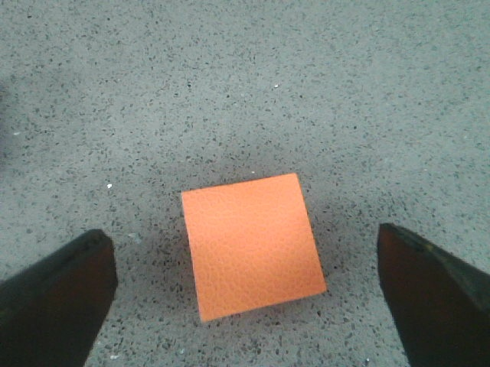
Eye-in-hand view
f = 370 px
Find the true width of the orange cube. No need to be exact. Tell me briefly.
Approximately 2 inches.
